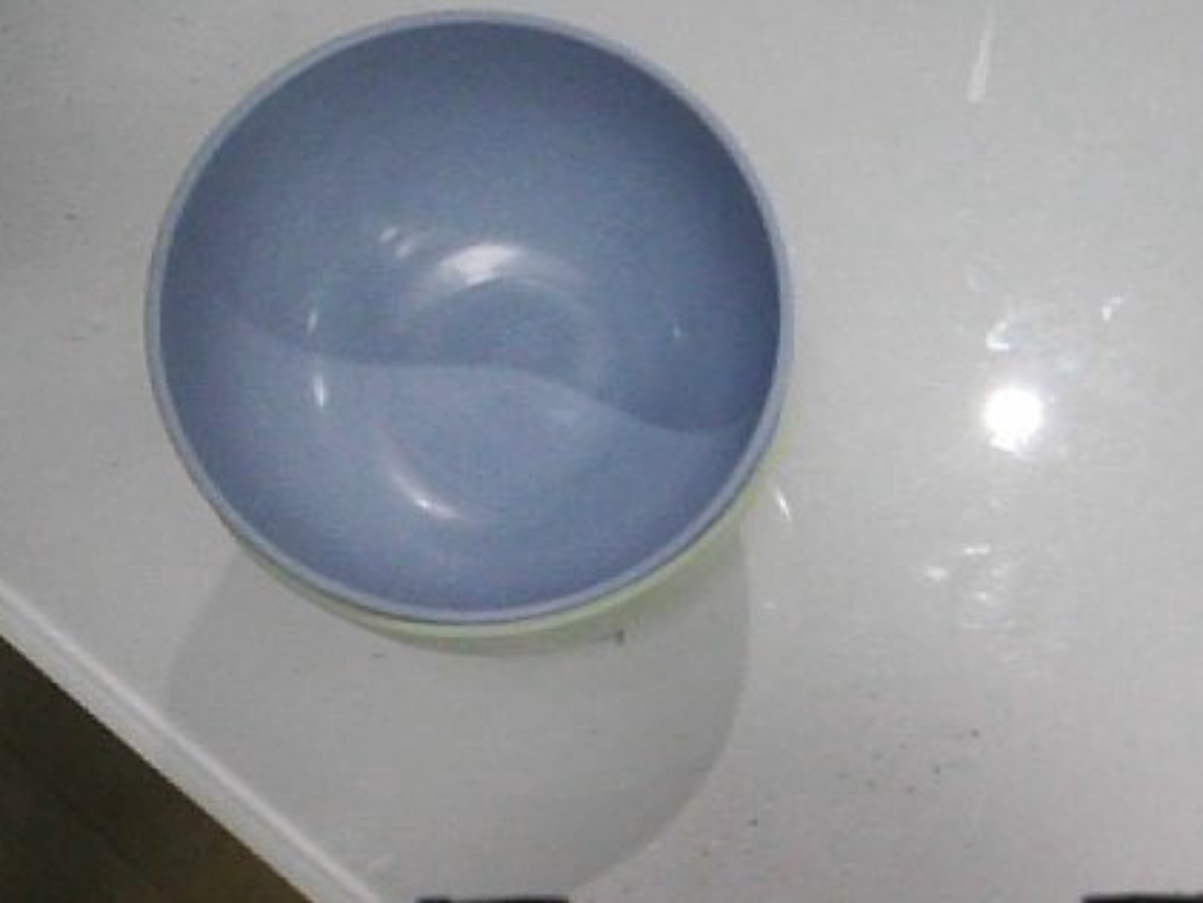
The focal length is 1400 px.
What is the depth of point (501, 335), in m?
0.360
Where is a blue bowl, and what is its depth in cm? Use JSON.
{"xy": [470, 292], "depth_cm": 35.9}
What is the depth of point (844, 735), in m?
0.343
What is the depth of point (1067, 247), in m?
0.403
